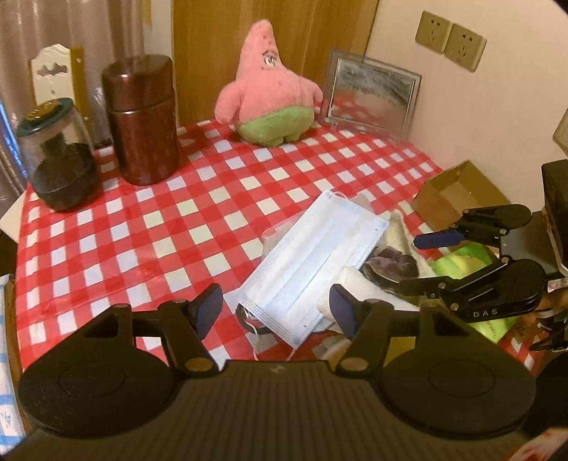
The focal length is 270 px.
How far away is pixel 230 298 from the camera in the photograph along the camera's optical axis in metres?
0.303

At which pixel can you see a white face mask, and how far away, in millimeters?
[312,262], 289 millimeters

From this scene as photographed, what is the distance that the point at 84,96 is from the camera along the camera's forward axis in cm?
62.1

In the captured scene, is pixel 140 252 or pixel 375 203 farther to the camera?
pixel 375 203

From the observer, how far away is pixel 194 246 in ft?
1.118

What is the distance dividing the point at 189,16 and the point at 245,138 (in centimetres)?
26.5

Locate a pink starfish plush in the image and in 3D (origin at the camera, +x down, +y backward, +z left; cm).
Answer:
(270,92), at (-22.3, -40.8, 1.1)

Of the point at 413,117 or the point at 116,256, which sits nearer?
the point at 116,256

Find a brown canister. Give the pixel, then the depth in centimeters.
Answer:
(142, 121), 32.5 centimeters

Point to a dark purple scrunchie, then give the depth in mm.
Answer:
[391,264], 248 mm

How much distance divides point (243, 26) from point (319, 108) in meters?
0.272

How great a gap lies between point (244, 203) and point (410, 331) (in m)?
0.339

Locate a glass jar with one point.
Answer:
(57, 156)

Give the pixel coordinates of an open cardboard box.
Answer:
(458,195)

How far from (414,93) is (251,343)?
23.36 inches

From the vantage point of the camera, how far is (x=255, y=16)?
1.317 ft

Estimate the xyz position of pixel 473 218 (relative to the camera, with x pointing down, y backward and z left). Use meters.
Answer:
(-0.007, -0.229, -0.211)

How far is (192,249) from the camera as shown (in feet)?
1.107

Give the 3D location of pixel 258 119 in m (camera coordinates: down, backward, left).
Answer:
(-0.181, -0.431, 0.031)

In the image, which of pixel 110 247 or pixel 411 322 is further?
pixel 110 247

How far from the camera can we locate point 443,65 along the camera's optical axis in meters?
0.428

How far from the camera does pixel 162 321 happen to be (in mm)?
79

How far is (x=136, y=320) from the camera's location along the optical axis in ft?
0.265
